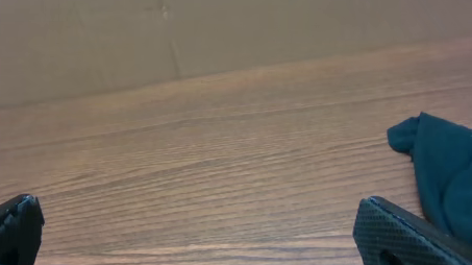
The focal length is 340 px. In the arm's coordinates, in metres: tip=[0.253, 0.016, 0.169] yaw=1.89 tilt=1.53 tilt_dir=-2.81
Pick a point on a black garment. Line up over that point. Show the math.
Black garment: at (462, 181)
Spot straight below the gripper: below the picture
Gap right in the picture ≈ 0.184 m
Gap up in the picture ≈ 0.138 m
Picture right, in the arm's axes = (cos(yaw), sin(yaw)) = (cos(1.89), sin(1.89)) = (-0.314, 0.949)
Picture up, in the arm's axes = (-sin(yaw), cos(yaw)) = (-0.949, -0.314)
Move = gap right * picture right + gap up * picture up = 0.184 * (-0.314, 0.949) + 0.138 * (-0.949, -0.314) = (-0.189, 0.131) m
Target = tip + move = (0.253, 0.016) + (-0.189, 0.131) = (0.064, 0.147) m
Distance to move = sqrt((-0.189)^2 + 0.131^2) = 0.230 m
Lined up before the move (within 0.02 m)? 0.230 >= 0.02, so no
